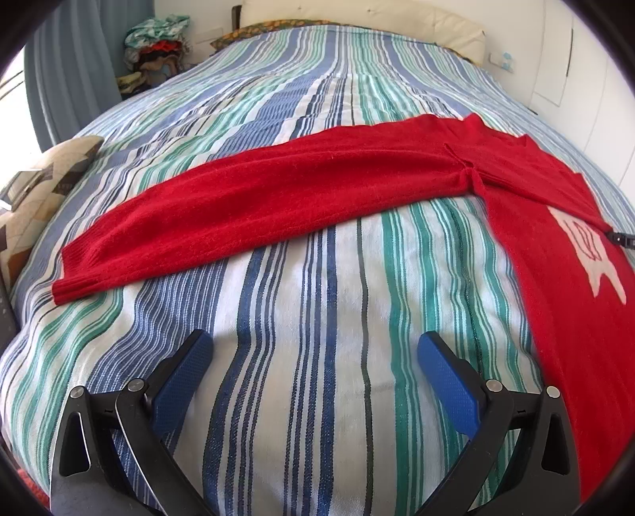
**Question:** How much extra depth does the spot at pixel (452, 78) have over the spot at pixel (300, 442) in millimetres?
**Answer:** 686

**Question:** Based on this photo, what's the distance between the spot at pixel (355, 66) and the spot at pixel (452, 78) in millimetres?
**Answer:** 515

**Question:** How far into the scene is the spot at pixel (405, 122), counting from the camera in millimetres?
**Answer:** 227

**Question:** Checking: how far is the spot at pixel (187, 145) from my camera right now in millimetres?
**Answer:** 216

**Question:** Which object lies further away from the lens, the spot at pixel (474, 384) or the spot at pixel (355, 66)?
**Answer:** spot at pixel (355, 66)

